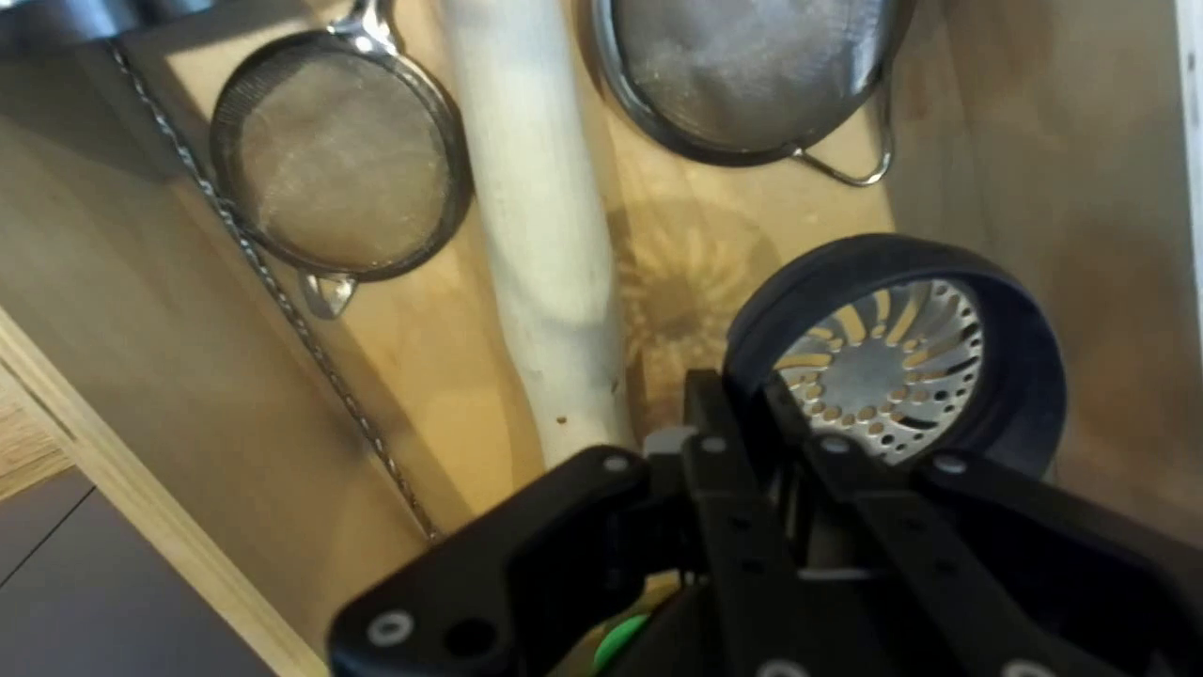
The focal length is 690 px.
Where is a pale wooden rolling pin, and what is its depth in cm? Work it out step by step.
Pixel: (541, 179)
Opposite edges: (485, 236), (605, 212)
Span in pixels = √((605 - 485)² + (236 - 212)²) = 122 px
Physical span ≈ 3.5 cm
Depth = focal length × physical span / span in pixels = 690 × 3.5 / 122 = 19.8 cm
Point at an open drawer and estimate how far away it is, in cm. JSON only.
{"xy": [160, 414], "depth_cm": 16.6}
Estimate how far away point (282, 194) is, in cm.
21.4
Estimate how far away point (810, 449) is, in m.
0.127
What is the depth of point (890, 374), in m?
0.179
